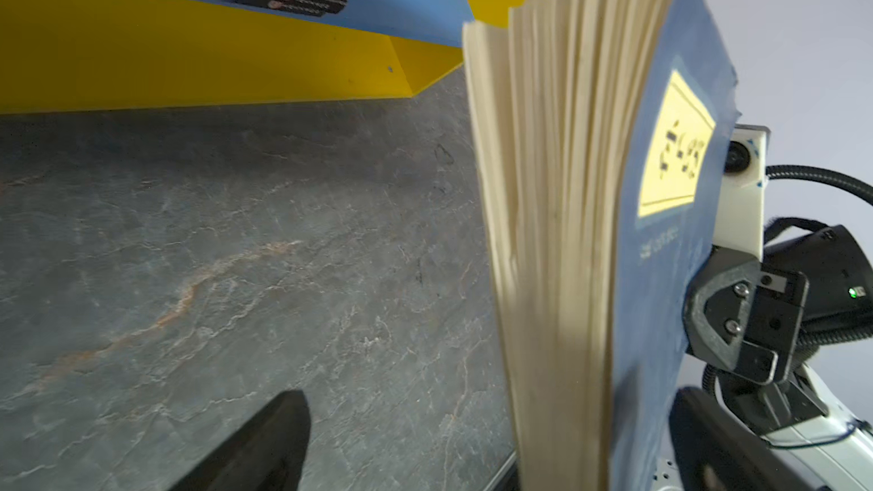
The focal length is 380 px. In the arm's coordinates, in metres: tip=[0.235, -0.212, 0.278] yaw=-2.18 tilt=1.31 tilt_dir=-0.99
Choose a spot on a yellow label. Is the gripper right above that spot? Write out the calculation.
Yellow label: at (677, 159)
Where the gripper would land: (101, 473)
Gap right in the picture: about 0.013 m
Gap up in the picture: about 0.055 m
Picture right, in the arm's axes = (cos(yaw), sin(yaw)) = (cos(-2.18), sin(-2.18)) = (-0.572, -0.820)
Picture up, in the arm's axes = (-sin(yaw), cos(yaw)) = (0.820, -0.572)
Move = gap right * picture right + gap up * picture up = 0.013 * (-0.572, -0.820) + 0.055 * (0.820, -0.572) = (0.038, -0.042) m
Goal = tip + move = (0.235, -0.212) + (0.038, -0.042) = (0.273, -0.254) m
Distance to move = sqrt(0.038^2 + (-0.042)^2) = 0.057 m
Lined up (within 0.02 m)? 0.057 >= 0.02, so no
